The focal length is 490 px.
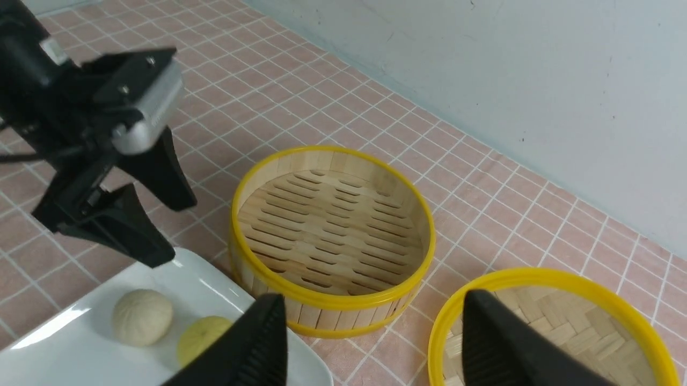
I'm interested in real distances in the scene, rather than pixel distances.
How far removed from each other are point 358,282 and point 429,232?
3.76 inches

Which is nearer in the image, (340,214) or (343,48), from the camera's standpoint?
(340,214)

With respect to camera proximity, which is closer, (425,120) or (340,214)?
(340,214)

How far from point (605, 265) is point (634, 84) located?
0.233 meters

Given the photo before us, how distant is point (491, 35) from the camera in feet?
2.263

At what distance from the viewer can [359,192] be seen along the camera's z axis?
1.990 ft

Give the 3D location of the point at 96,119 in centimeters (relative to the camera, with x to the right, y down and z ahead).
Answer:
(-16.0, -5.1, 30.4)

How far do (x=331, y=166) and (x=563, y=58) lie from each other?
0.340 meters

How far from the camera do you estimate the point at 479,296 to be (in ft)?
0.362

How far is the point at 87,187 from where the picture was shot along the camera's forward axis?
31.0 cm

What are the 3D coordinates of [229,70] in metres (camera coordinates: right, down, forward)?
(-0.200, -0.211, 0.784)

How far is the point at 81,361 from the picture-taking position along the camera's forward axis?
42.7 centimetres

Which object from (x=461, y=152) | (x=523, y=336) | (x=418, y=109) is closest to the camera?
(x=523, y=336)

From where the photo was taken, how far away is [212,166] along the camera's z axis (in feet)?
2.058

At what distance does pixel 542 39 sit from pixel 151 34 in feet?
2.006

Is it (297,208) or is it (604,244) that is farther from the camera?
(604,244)

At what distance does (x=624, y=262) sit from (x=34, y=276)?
2.280 feet

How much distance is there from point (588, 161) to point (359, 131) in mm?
332

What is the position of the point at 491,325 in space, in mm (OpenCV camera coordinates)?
(27, 24, 96)

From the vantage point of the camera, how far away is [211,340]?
42.3 cm

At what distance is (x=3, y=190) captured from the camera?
54.1 centimetres

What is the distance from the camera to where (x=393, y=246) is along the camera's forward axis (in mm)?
558

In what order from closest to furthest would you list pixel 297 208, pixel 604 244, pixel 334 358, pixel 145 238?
1. pixel 145 238
2. pixel 334 358
3. pixel 297 208
4. pixel 604 244
